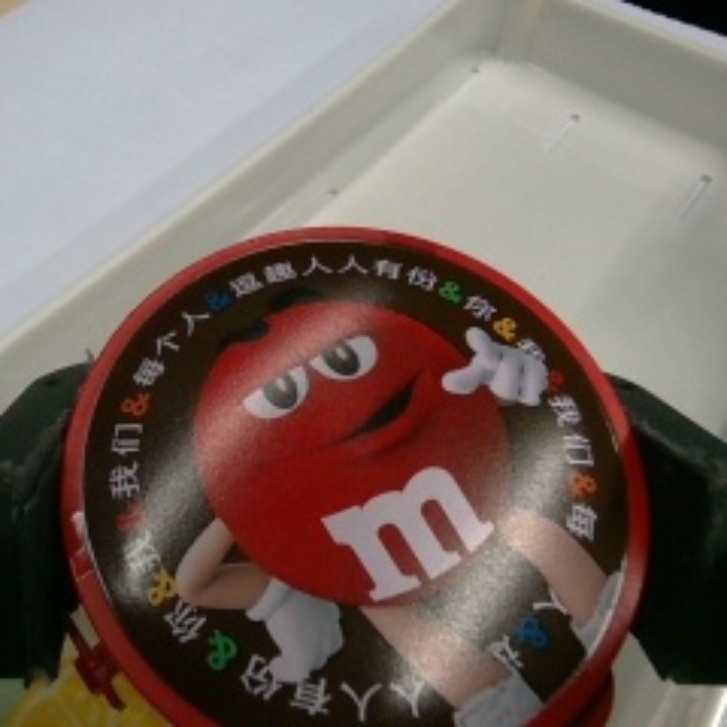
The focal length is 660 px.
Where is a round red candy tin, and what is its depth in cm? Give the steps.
Position in the image: (355, 519)
Edge pixels: (65, 473), (641, 479)
Size in pixels = √((641 − 65)² + (479 − 473)²) = 576 px
True size ≈ 6.6 cm
Distance = focal length × true size ÷ size in pixels = 660 × 6.6 ÷ 576 = 7.6 cm
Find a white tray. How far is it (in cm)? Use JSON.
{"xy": [564, 140], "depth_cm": 30.5}
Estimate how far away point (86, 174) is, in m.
0.297
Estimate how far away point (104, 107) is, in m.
0.323
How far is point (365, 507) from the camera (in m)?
0.073
